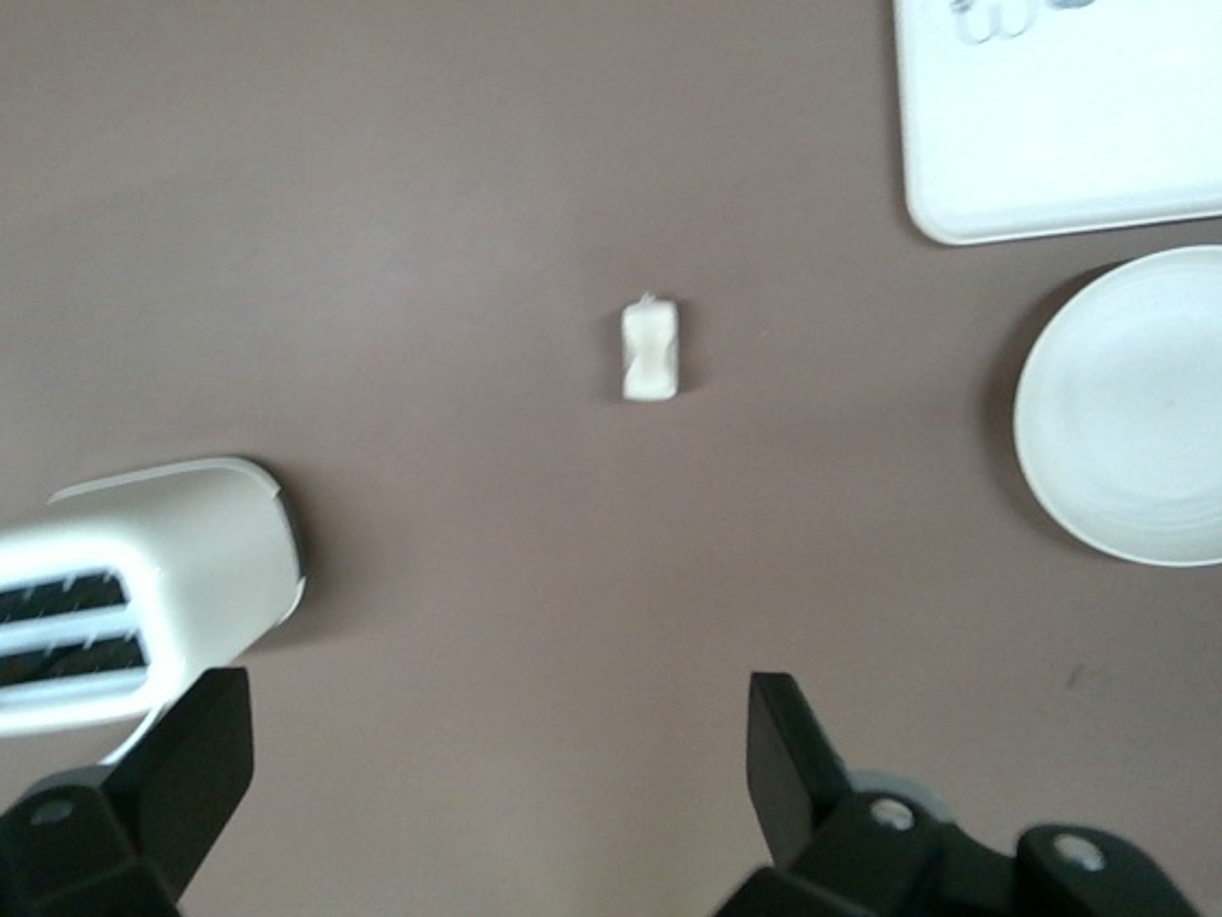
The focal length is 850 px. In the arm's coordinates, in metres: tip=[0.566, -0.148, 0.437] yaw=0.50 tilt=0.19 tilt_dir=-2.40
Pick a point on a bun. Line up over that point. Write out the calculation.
Bun: pixel (649, 350)
Going straight down, the gripper lands at: (654, 407)
Error right in the picture ≈ -0.001 m
Error up in the picture ≈ 0.043 m
Picture right, in the arm's axes = (cos(yaw), sin(yaw)) = (cos(0.50), sin(0.50)) = (0.878, 0.479)
Picture up, in the arm's axes = (-sin(yaw), cos(yaw)) = (-0.479, 0.878)
Move = error right × picture right + error up × picture up = -0.001 × (0.878, 0.479) + 0.043 × (-0.479, 0.878) = (-0.021, 0.037) m
Goal = tip + move = (0.566, -0.148) + (-0.021, 0.037) = (0.545, -0.111) m
Distance to move = √((-0.021)² + 0.037²) = 0.043 m
Lined up already (within 0.02 m)? 0.043 ≥ 0.02, so no
